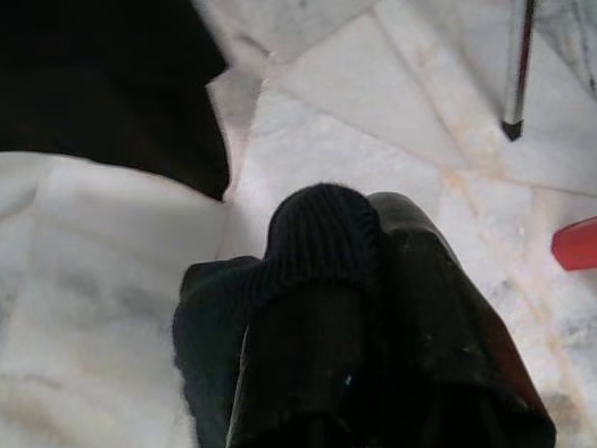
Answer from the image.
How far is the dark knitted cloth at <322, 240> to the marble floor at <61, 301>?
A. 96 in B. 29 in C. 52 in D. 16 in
B
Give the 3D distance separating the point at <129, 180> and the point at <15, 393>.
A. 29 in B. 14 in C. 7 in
B
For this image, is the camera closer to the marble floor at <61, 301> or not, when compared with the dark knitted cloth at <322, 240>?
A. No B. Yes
A
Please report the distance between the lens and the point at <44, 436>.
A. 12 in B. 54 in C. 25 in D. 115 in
C
